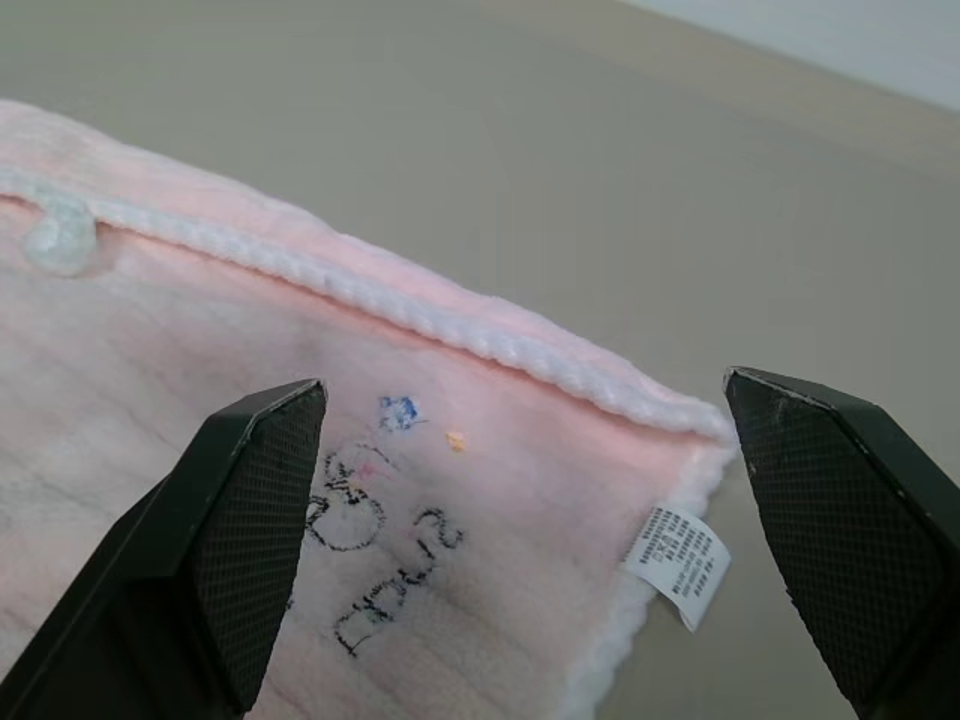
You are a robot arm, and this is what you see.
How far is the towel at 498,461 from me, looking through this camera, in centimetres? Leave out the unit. 16.3
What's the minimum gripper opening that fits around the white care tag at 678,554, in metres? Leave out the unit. 0.022
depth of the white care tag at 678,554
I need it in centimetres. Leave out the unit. 14.7
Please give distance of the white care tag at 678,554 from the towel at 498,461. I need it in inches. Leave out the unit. 2.0
